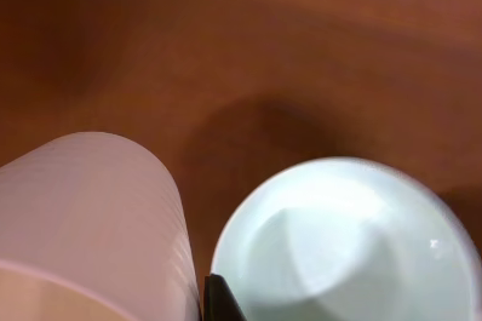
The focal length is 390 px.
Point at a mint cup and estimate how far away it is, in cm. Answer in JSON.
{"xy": [346, 263], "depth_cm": 22.2}
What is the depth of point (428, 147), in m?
0.23
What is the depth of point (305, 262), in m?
0.23
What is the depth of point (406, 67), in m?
0.24
